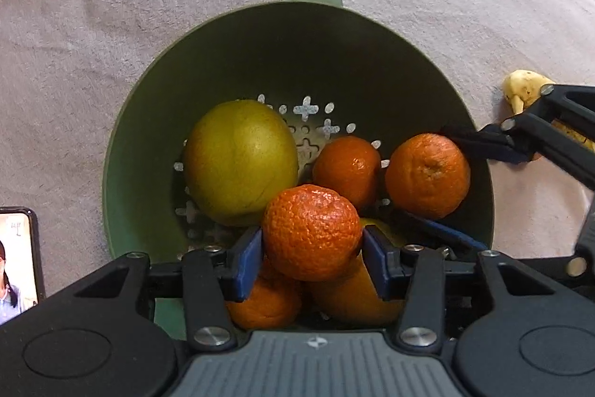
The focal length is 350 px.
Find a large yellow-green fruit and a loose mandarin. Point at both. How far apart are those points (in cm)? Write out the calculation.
Large yellow-green fruit: pixel (239, 161), depth ≈ 16.1 cm
Loose mandarin: pixel (345, 168), depth ≈ 20.0 cm
Gap across the image ≈ 5.2 cm
Depth gap = 20.0 - 16.1 = 3.9 cm
Total distance = √(gap across the image² + depth gap²) = √(5.2² + 3.9²) = 6.5 cm
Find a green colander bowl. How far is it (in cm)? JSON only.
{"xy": [159, 80], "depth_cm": 14.5}
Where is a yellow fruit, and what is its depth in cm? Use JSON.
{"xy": [352, 293], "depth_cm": 15.5}
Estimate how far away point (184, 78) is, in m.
0.161
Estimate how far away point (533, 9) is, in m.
0.384
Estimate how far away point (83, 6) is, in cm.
21.7
